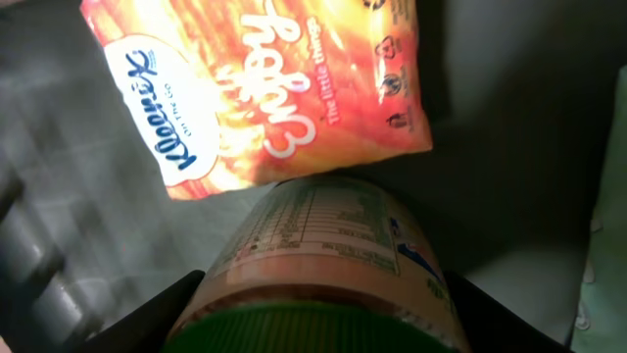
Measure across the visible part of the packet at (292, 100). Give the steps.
True size ≈ 7.1 cm
Edges: (124, 100), (419, 100)
Size in the image = 419 - 124 = 295 px
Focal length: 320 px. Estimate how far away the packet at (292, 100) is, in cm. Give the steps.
Distance from the camera = focal length · true size / size in the image = 320 · 7.1 / 295 = 7.7 cm
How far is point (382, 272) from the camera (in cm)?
6.1
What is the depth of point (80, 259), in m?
0.137
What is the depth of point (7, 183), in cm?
12.5
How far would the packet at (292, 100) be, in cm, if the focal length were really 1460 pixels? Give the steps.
Distance from the camera = focal length · true size / size in the image = 1460 · 7.1 / 295 = 35.1 cm
